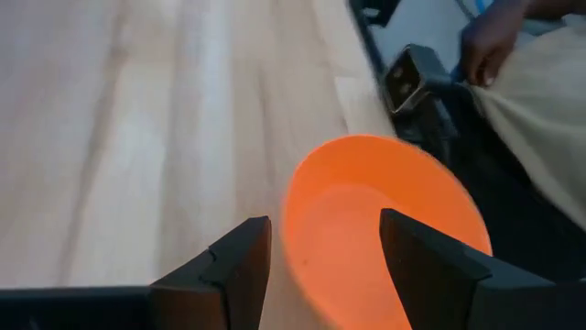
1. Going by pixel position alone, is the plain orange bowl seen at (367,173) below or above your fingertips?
above
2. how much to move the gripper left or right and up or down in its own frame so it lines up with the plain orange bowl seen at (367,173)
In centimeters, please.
4.4 centimetres right, then 2.5 centimetres down
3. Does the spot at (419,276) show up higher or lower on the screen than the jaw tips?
lower
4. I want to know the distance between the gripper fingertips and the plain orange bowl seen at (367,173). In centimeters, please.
12.5 centimetres
